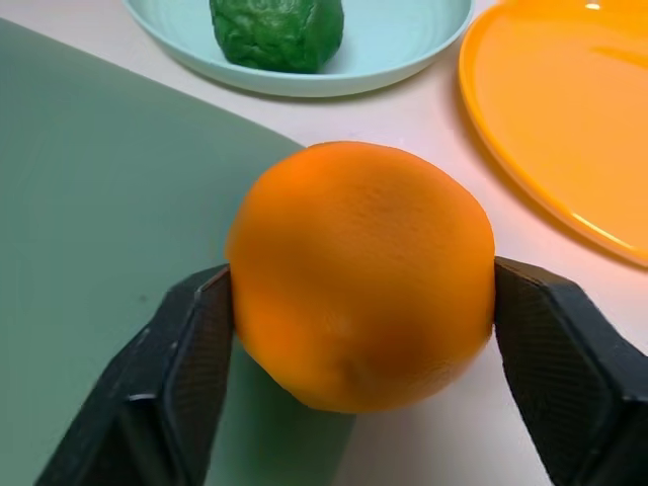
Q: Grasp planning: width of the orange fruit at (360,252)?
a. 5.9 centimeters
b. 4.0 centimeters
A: a
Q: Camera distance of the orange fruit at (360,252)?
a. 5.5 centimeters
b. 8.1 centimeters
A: b
